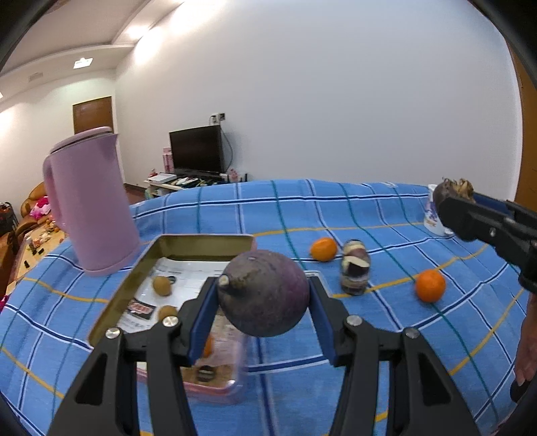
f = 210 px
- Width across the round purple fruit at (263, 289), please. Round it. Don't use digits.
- Five centimetres
